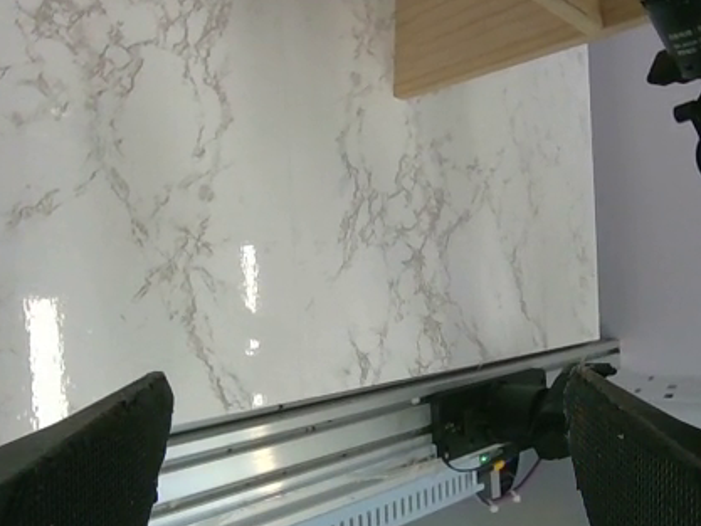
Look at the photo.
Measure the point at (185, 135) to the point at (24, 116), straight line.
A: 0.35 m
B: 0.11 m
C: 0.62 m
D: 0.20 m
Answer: B: 0.11 m
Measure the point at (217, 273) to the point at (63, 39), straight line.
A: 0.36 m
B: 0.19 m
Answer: B: 0.19 m
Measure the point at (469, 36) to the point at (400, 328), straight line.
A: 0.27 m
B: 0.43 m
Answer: A: 0.27 m
